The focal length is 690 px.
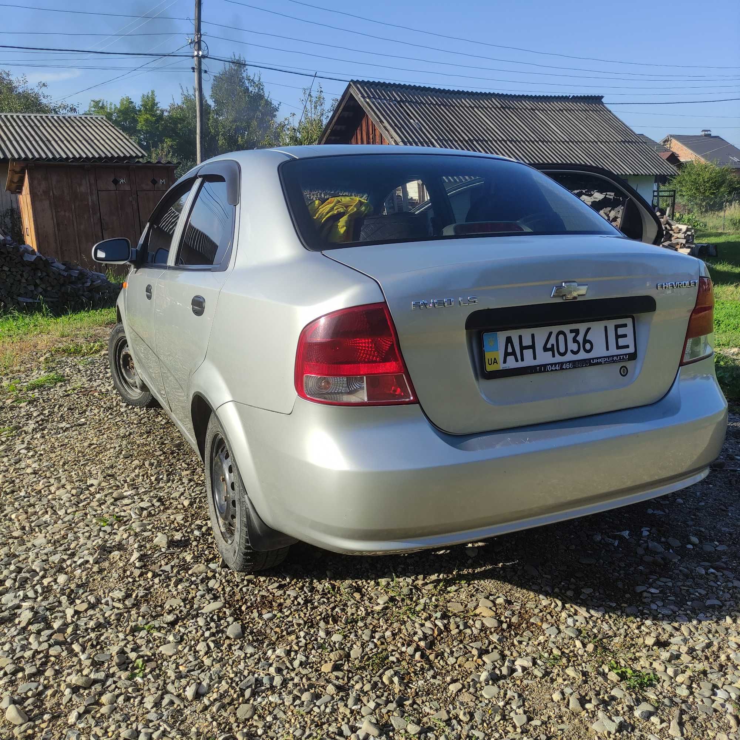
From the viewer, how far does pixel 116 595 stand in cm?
273

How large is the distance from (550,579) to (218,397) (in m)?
1.49

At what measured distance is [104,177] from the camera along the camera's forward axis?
54.0ft

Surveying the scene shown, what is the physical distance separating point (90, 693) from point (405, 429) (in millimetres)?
1303

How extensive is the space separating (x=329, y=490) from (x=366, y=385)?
0.33 metres

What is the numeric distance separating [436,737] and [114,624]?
49.9 inches

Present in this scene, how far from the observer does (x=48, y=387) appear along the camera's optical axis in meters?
6.03

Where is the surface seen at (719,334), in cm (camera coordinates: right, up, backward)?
(396, 40, -785)

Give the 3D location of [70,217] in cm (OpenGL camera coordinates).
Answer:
(-698, 356, -1614)

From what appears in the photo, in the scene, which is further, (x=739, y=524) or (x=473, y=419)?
(x=739, y=524)

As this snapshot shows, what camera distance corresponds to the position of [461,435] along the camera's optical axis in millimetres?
2111

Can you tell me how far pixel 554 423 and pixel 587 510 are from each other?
1.07 feet

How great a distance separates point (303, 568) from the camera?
2.88 m

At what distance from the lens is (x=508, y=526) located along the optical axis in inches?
86.0

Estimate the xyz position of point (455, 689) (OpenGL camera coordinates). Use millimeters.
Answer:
(267, -994, -2158)

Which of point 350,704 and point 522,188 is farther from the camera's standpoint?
point 522,188

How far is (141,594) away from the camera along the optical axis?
2.73 meters

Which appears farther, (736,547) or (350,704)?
(736,547)

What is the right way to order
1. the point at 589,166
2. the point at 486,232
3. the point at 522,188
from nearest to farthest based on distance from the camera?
1. the point at 486,232
2. the point at 522,188
3. the point at 589,166

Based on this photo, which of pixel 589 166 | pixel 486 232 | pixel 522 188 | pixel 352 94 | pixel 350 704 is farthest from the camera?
pixel 352 94

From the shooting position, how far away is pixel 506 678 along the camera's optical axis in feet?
7.21

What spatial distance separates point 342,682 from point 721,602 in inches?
57.0

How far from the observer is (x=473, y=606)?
2594mm
